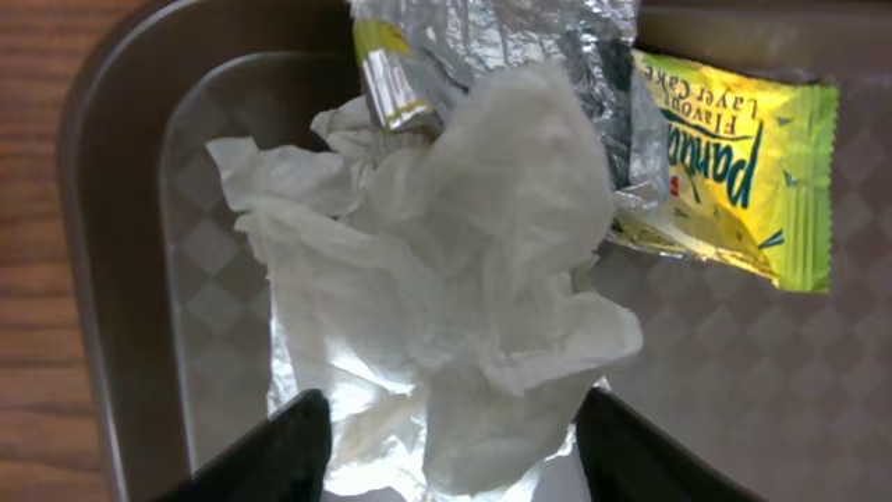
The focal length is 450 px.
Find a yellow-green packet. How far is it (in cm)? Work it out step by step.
Position in the image: (742, 216)
Opposite edges: (722, 261), (741, 76)
Size in the image = √((741 − 722)² + (261 − 76)²) = 186 px
True size ≈ 4.8 cm
Depth = focal length × true size / size in the image = 450 × 4.8 / 186 = 11.6 cm
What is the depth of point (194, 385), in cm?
13.3
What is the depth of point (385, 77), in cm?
9.7
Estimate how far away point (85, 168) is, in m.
0.12
